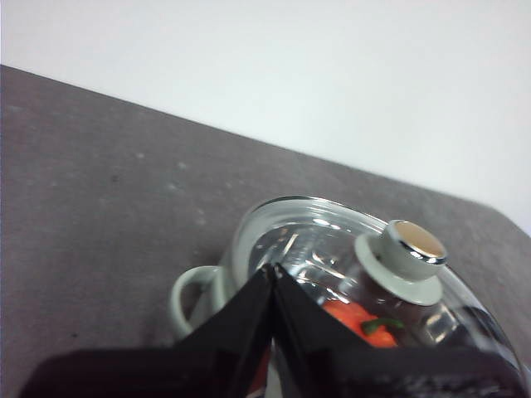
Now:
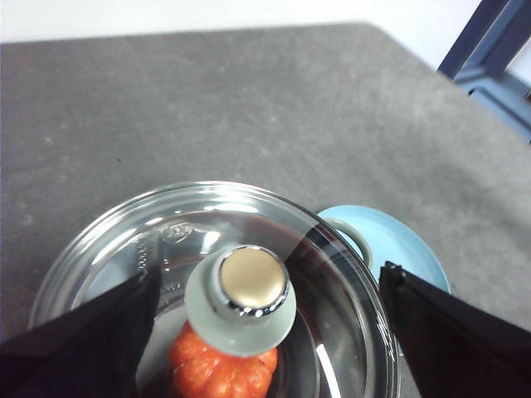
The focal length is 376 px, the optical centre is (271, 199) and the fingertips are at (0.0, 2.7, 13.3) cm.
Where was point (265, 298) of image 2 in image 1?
[429, 252]
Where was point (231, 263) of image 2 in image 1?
[403, 226]
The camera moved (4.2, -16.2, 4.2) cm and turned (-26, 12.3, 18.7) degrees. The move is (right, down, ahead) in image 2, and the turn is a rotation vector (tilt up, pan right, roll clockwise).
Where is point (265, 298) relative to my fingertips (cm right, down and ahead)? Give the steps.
Same point in image 1: (429, 252)
Lens distortion: small
Without the rotation = (429, 252) rotated by (26, -12.3, -18.7) degrees = (328, 40)
Shift in y = 40 - 298 = -258 px
Pixels from centre = 40 - 199 = -159 px
Depth = (focal length × move down - pixels from centre × move ahead) / shift = (376 × (-16.2) - (-159) × 4.2) / (-258) = (-6091.2 - (-667.8)) / (-258) = -5423.4 / (-258) = 21.0 cm
Right of the camera = (x - centre x) × depth / focal length = (265 - 271) × 21.0 / 376 = -0.3 cm
Down from the camera = (y - centre y) × depth / focal length = (298 - 199) × 21.0 / 376 = 5.5 cm
Offset = (right, down, depth) - fingertips = (-0.3, 5.5, 21.0) - (0.0, 2.7, 13.3) = (-0.3, 2.8, 7.7) cm
Between the fingers? no
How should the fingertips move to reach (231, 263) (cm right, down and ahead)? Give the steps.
Same point in image 1: (403, 226)
Lens distortion: small
Without the rotation = (403, 226) rotated by (26, -12.3, -18.7) degrees = (298, 19)
Shift in y = 19 - 263 = -244 px
Pixels from centre = 19 - 199 = -180 px
Depth = (focal length × move down - pixels from centre × move ahead) / shift = (376 × (-16.2) - (-180) × 4.2) / (-244) = (-6091.2 - (-756)) / (-244) = -5335.2 / (-244) = 21.9 cm
Right of the camera = (x - centre x) × depth / focal length = (231 - 271) × 21.9 / 376 = -2.3 cm
Down from the camera = (y - centre y) × depth / focal length = (263 - 199) × 21.9 / 376 = 3.7 cm
Offset = (right, down, depth) - fingertips = (-2.3, 3.7, 21.9) - (0.0, 2.7, 13.3) = (-2.3, 1.0, 8.6) cm
Between the fingers? no
